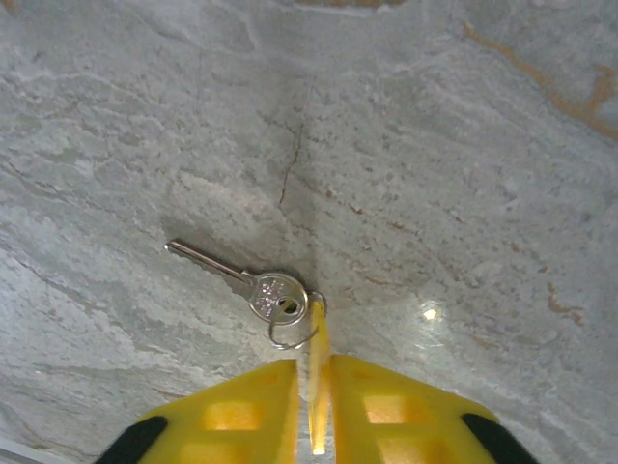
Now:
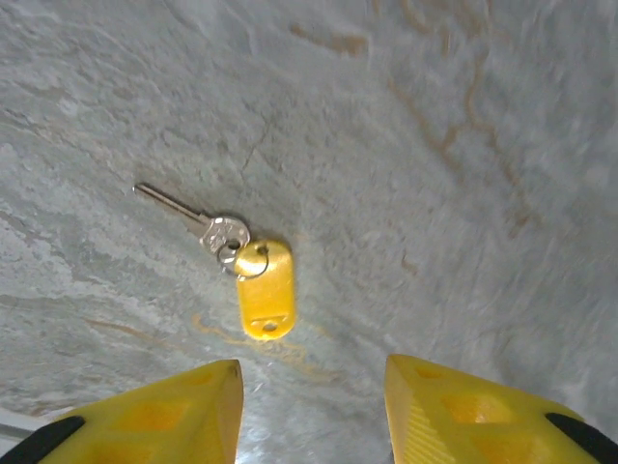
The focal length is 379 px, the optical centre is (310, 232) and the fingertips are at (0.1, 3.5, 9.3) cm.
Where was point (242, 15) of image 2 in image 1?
[231, 2]
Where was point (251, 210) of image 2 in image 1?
[304, 253]
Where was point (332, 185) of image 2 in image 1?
[408, 203]
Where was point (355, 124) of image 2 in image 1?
[424, 107]
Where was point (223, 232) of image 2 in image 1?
[273, 292]
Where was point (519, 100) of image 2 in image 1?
out of view
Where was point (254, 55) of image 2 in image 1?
[258, 49]
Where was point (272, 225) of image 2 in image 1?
[335, 270]
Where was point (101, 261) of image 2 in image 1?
[156, 328]
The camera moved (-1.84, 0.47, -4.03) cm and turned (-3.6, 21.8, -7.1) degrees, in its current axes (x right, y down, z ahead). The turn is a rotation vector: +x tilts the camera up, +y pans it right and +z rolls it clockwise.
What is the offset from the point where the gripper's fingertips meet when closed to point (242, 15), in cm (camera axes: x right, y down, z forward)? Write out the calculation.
In image 1: (231, 2)
Lens distortion: small
Corrected for the turn = (231, 2) rotated by (3.6, -21.8, 7.1) degrees = (91, -93)
Shift in x = 91 - 242 = -151 px
Pixels from centre = 91 - 310 = -219 px
Depth = (focal length * move right - pixels from centre * move ahead) / shift = (379 * (-1.84) - (-219) * (-4.03)) / (-151) = (-697.36 - 882.57) / (-151) = -1579.93 / (-151) = 10.5 cm
Right of the camera = (x - centre x) * depth / focal length = (242 - 310) * 10.5 / 379 = -1.9 cm
Down from the camera = (y - centre y) * depth / focal length = (15 - 232) * 10.5 / 379 = -6.0 cm
Offset = (right, down, depth) - fingertips = (-1.9, -6.0, 10.5) - (0.1, 3.5, 9.3) = (-2.0, -9.5, 1.2) cm
Is that point where the fingertips would close? no
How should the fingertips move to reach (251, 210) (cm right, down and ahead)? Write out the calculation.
In image 1: (304, 253)
Lens distortion: small
Corrected for the turn = (304, 253) rotated by (3.6, -21.8, 7.1) degrees = (151, 219)
Shift in x = 151 - 251 = -100 px
Pixels from centre = 151 - 310 = -159 px
Depth = (focal length * move right - pixels from centre * move ahead) / shift = (379 * (-1.84) - (-159) * (-4.03)) / (-100) = (-697.36 - 640.77) / (-100) = -1338.13 / (-100) = 13.4 cm
Right of the camera = (x - centre x) * depth / focal length = (251 - 310) * 13.4 / 379 = -2.1 cm
Down from the camera = (y - centre y) * depth / focal length = (210 - 232) * 13.4 / 379 = -0.8 cm
Offset = (right, down, depth) - fingertips = (-2.1, -0.8, 13.4) - (0.1, 3.5, 9.3) = (-2.2, -4.3, 4.1) cm
Is that point where the fingertips would close? no
